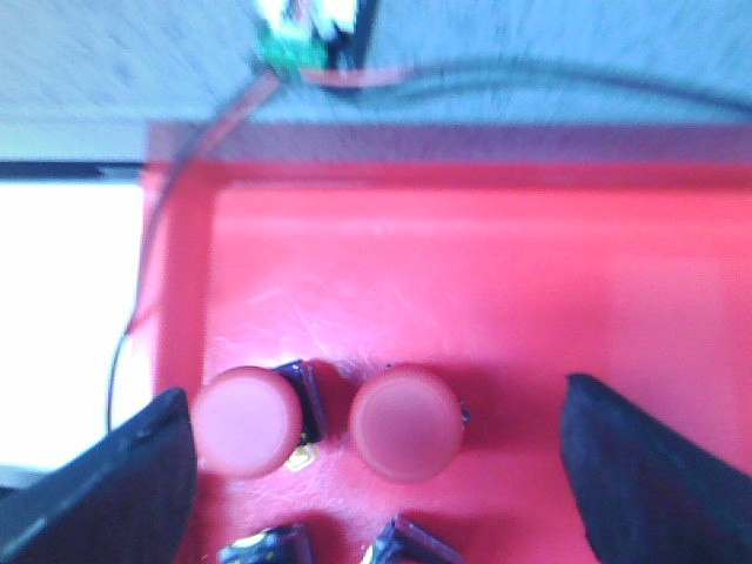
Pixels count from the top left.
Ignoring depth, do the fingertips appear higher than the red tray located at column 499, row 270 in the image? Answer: no
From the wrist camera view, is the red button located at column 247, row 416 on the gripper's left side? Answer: yes
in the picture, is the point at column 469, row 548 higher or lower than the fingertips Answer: lower
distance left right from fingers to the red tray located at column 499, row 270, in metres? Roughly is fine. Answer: 0.06 metres to the right
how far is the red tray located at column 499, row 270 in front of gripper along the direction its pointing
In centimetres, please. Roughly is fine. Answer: ~16 centimetres
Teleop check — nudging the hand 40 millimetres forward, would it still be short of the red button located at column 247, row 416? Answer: yes
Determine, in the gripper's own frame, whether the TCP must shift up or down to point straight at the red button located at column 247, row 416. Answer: down
